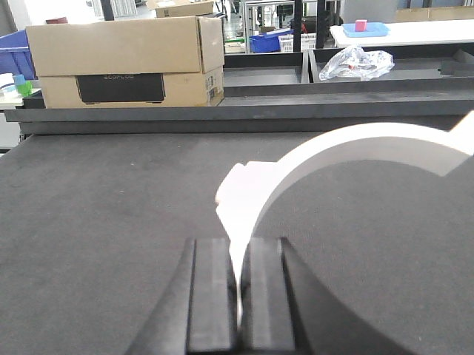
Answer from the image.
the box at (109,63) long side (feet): 1.7
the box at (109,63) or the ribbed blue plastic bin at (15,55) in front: box
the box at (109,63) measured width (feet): 0.8
